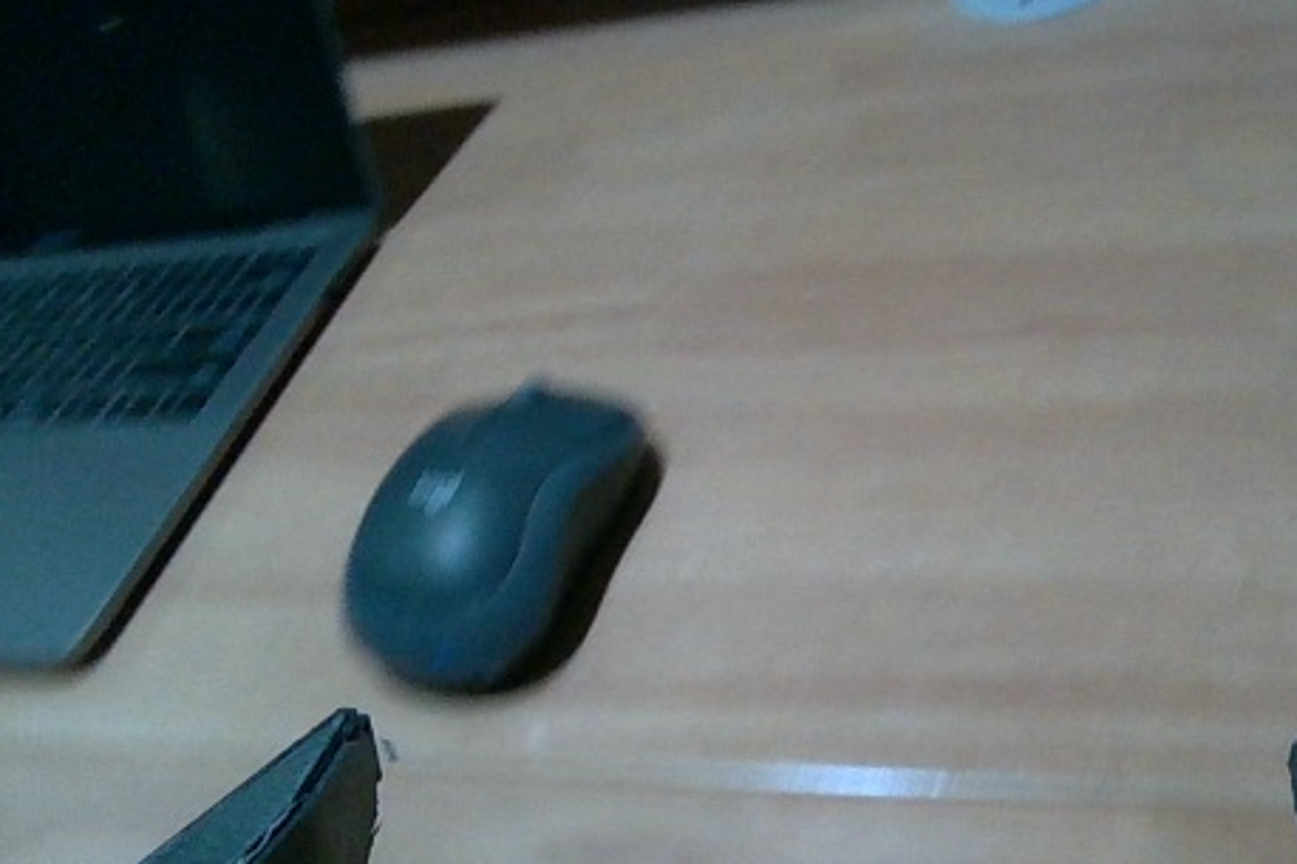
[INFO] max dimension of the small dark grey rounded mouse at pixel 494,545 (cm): 9
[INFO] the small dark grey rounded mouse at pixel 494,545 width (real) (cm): 5
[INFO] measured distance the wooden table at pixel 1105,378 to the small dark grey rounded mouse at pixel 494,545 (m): 0.18
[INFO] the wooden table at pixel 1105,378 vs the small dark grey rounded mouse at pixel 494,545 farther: wooden table
